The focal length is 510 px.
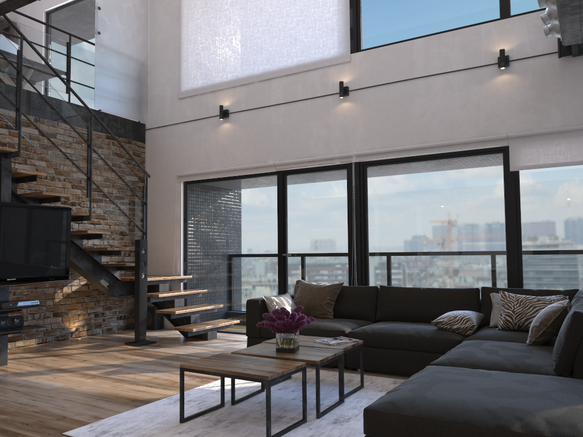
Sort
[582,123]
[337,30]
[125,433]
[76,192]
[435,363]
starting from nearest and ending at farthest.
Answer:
[125,433]
[435,363]
[582,123]
[337,30]
[76,192]

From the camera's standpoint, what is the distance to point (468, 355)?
10.2 feet

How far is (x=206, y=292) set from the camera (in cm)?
684

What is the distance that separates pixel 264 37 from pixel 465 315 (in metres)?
4.26

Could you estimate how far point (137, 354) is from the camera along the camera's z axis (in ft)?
17.1

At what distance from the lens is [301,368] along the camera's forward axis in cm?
301

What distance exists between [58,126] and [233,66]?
8.05 ft

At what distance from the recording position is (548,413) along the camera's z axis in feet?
6.49

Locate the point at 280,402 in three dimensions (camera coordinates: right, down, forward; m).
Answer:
(-0.07, 1.25, 3.44)

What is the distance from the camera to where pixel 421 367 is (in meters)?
4.03

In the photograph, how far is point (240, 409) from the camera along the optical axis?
10.8 ft

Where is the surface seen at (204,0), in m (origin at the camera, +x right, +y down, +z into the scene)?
(-1.19, -2.99, 7.04)

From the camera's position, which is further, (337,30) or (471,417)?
(337,30)

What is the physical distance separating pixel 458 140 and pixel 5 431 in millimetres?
4492

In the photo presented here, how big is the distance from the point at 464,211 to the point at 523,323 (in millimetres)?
1528

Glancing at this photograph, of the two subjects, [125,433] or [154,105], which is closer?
[125,433]

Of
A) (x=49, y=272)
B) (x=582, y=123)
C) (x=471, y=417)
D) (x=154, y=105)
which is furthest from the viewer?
(x=154, y=105)

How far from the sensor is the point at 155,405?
11.2ft

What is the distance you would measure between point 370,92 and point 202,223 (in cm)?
284

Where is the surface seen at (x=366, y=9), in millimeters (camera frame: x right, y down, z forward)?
(863, -2395, 5883)

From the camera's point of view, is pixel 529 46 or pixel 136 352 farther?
pixel 136 352

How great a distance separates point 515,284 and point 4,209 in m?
4.83

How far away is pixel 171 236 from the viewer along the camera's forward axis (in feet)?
23.4
